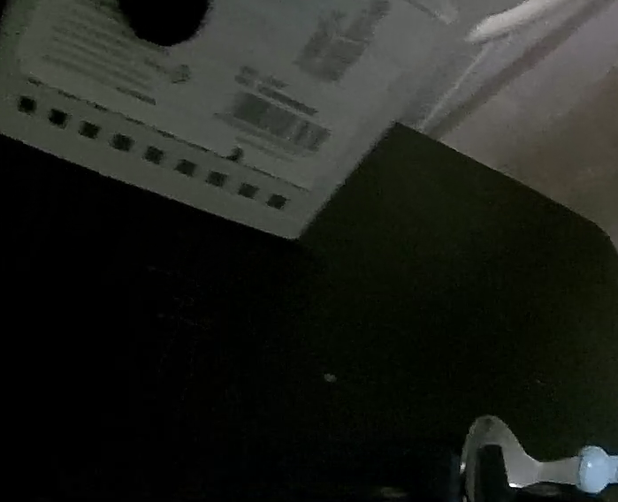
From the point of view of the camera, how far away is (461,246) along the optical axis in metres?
0.257

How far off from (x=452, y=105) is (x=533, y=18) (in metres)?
0.139

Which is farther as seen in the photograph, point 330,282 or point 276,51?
point 330,282

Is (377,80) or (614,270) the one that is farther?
(614,270)

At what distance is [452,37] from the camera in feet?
0.546

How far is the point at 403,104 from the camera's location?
181mm

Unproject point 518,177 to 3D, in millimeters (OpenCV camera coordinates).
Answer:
(151, -55, 462)

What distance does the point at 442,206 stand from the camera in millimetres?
270

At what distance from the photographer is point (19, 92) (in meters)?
0.171

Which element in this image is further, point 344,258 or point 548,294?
point 548,294

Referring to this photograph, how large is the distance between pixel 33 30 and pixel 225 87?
0.187ft

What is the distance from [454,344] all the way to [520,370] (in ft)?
0.100

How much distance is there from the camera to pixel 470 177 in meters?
0.308

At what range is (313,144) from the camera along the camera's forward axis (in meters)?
0.188

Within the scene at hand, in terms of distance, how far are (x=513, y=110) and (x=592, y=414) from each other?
31.9cm

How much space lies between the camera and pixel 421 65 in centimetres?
17.3

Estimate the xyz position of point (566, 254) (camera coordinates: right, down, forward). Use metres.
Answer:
(0.128, 0.001, 0.311)
